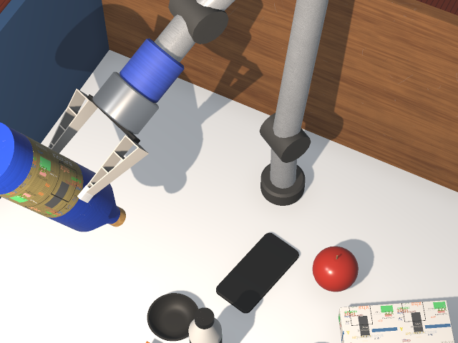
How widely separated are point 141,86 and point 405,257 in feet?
2.037

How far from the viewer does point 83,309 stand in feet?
6.320

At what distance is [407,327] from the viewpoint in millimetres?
1863

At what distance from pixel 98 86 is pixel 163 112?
13.8 cm

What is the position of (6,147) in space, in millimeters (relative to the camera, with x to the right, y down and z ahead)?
(-287, -31, 1502)

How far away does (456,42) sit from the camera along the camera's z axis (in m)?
1.743

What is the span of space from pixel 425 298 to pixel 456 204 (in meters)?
0.196

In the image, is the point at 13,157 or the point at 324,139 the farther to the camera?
the point at 324,139

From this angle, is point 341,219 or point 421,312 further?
point 341,219

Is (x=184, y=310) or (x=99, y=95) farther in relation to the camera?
(x=184, y=310)

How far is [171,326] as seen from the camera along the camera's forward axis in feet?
6.244

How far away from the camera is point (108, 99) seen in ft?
5.239

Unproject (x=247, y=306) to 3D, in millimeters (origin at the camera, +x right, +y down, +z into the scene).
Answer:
(30, 223, 1917)

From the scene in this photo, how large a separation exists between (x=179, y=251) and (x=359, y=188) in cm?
33.8

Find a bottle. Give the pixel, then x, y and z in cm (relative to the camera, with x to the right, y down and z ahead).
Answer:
(205, 327), at (-3.6, 23.4, 174.2)

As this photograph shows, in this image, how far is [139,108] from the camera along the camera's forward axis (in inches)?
62.96

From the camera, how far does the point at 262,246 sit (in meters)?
1.979

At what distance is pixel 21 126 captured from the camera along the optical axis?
201.2 centimetres
